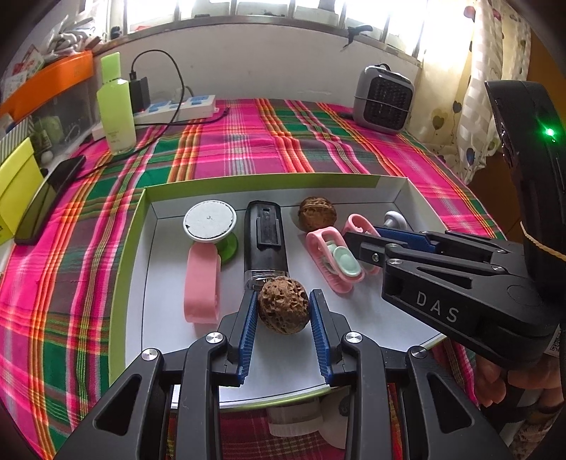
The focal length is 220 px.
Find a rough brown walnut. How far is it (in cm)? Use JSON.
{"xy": [283, 310], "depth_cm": 10.5}
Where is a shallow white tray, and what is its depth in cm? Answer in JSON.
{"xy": [134, 247], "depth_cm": 11.8}
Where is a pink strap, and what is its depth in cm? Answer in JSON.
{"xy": [201, 284], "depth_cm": 11.1}
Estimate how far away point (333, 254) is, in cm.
13.6
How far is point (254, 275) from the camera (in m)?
0.124
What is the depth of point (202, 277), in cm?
11.4
